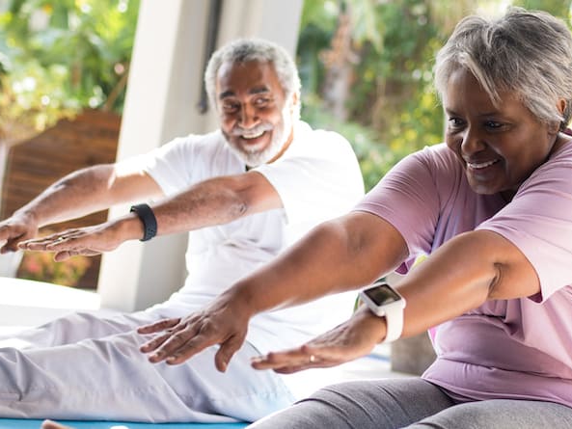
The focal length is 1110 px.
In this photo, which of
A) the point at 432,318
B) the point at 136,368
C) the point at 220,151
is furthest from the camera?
the point at 220,151

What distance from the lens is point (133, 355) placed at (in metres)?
2.48

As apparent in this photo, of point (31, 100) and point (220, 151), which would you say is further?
point (31, 100)

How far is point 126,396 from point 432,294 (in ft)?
3.95

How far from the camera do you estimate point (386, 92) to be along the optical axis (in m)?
9.21

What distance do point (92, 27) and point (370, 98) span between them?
2.40 meters

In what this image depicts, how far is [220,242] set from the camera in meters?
2.86

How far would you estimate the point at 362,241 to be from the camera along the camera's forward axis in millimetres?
1767

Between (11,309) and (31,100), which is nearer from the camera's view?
(11,309)

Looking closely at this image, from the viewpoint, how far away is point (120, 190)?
2.86m

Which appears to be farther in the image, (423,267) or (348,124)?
(348,124)

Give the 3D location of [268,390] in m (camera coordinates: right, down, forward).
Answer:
(-0.04, 0.43, 2.70)

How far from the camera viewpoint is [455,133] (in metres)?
1.77

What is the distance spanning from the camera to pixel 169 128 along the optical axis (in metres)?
5.19

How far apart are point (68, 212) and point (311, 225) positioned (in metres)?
0.59

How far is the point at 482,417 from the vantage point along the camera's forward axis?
156 cm

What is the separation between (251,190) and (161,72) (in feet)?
9.29

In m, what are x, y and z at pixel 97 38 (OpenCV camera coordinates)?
(-1.54, -1.44, 9.02)

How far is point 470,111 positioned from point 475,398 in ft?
1.49

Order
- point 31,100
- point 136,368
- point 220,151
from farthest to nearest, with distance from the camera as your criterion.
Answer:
point 31,100 → point 220,151 → point 136,368

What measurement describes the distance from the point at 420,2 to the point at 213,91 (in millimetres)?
6212

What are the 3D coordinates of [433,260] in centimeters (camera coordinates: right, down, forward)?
(20, 6, 152)

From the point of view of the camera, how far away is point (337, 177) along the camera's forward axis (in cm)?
274
